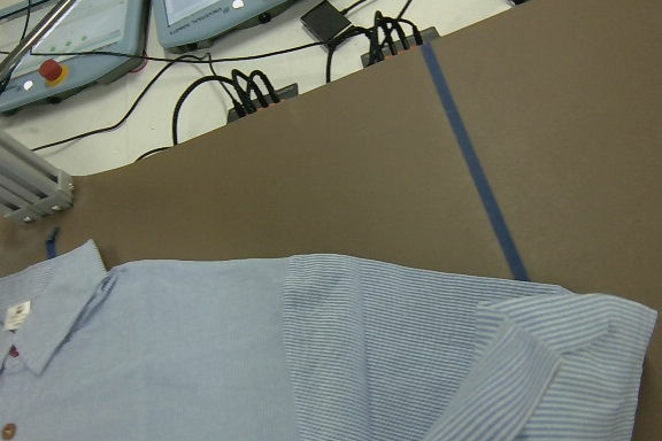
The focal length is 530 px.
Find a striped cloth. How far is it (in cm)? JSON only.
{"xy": [474, 395], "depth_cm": 19.2}
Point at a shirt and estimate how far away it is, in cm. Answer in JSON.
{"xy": [305, 387], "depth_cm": 38.1}
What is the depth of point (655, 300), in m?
0.345
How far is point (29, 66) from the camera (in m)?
0.784
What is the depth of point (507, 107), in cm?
43.9
